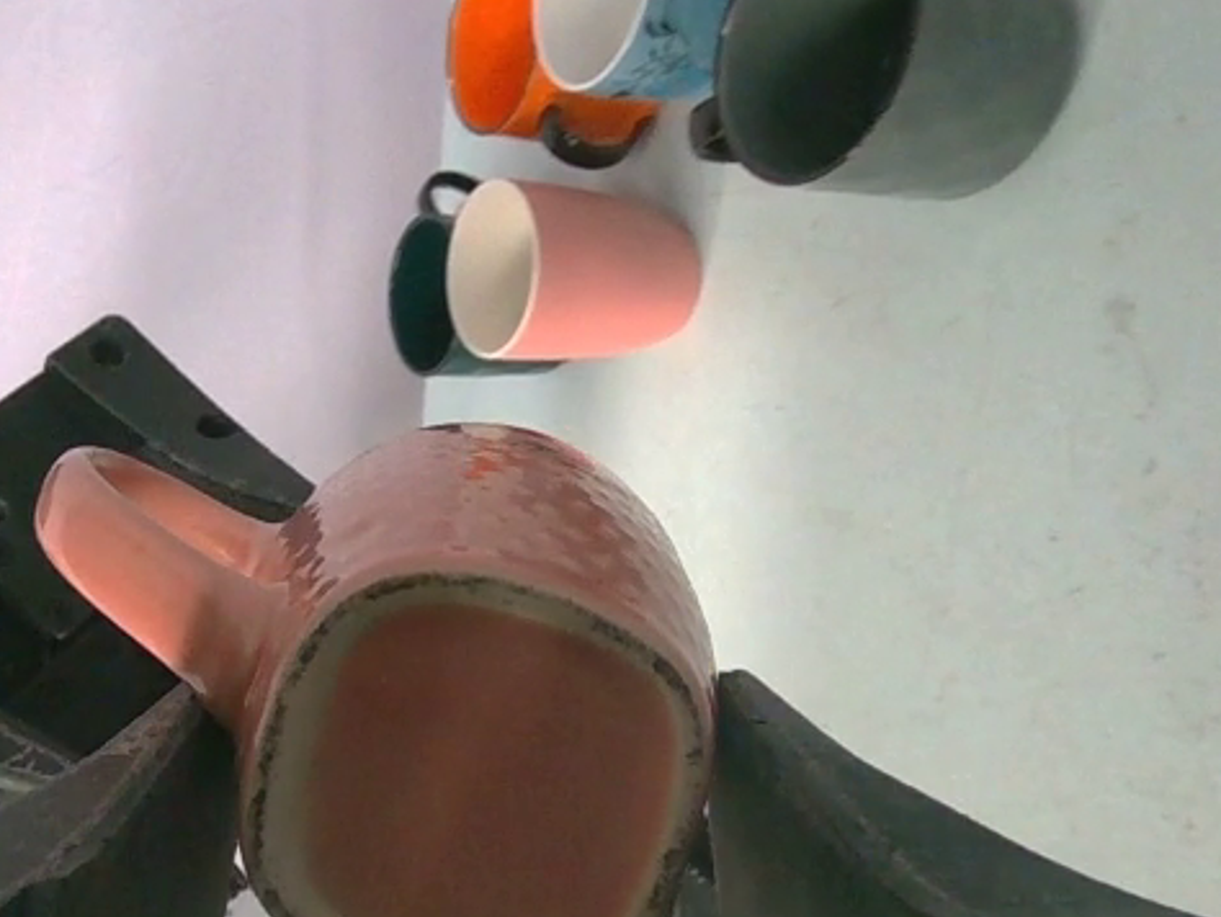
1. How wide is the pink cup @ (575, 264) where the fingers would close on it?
About 7.6 centimeters, judging by the image.
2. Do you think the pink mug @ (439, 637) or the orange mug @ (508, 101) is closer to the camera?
The nearer one is the pink mug.
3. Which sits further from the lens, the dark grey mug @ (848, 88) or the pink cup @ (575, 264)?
the pink cup
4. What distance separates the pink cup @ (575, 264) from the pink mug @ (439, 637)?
Around 41.1 centimeters.
